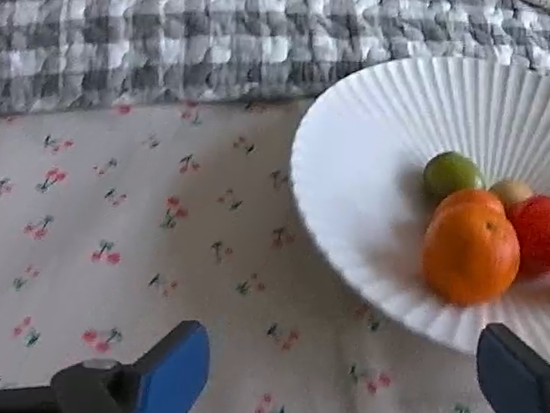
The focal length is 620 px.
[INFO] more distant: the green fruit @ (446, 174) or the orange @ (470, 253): green fruit
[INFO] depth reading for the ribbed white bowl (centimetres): 33.0
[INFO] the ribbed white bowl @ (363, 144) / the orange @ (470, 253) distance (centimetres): 10.3
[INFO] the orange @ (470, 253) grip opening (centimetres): 4.1
